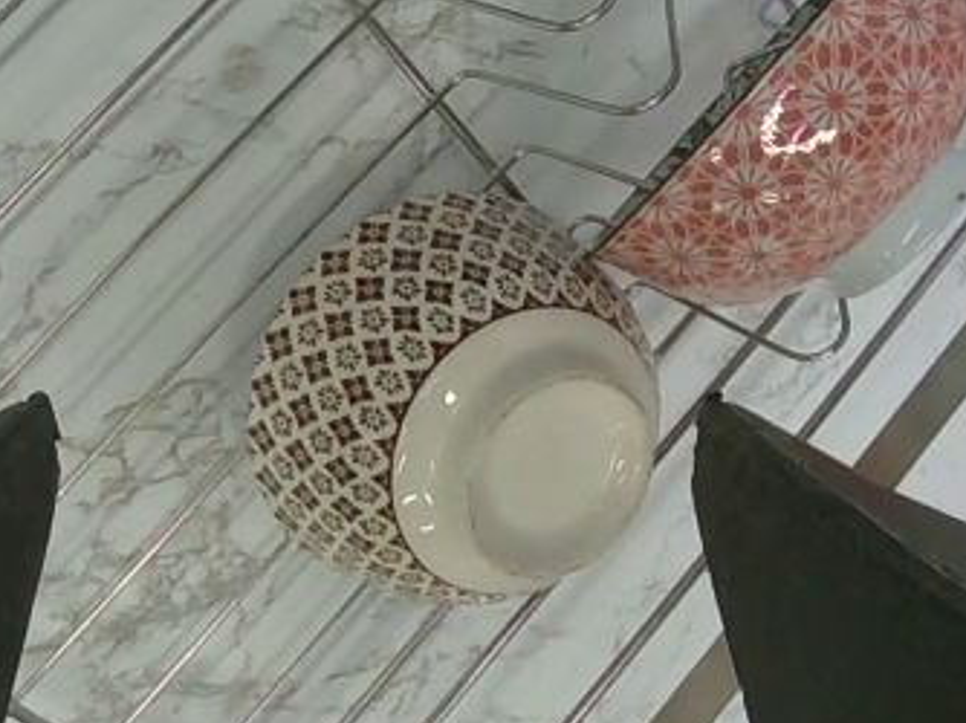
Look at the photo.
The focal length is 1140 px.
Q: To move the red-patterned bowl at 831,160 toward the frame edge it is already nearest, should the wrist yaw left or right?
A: left
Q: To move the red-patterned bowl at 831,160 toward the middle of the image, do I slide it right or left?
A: left
